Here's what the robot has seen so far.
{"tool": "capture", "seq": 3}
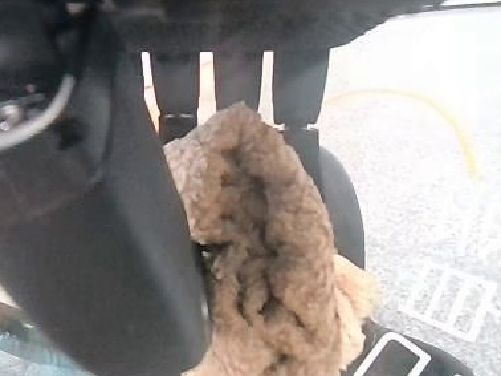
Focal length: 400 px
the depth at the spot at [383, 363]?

0.145 m

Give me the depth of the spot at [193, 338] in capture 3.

0.079 m

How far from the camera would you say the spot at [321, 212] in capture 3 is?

0.093 m

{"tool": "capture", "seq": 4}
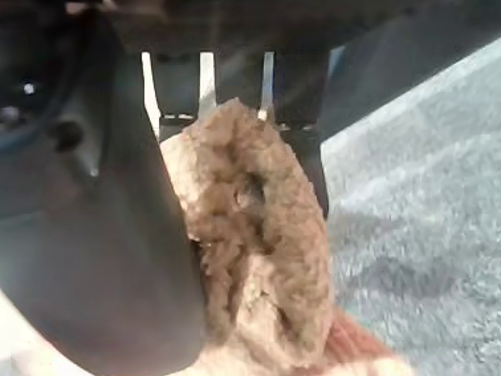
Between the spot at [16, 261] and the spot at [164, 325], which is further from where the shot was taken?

The spot at [164, 325]

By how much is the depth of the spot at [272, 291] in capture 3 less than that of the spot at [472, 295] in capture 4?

0.341 m

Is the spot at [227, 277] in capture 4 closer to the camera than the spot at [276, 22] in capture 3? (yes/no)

No

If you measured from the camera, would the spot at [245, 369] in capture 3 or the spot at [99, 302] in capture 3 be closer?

The spot at [99, 302] in capture 3

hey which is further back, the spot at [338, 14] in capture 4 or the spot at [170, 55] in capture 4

The spot at [170, 55] in capture 4

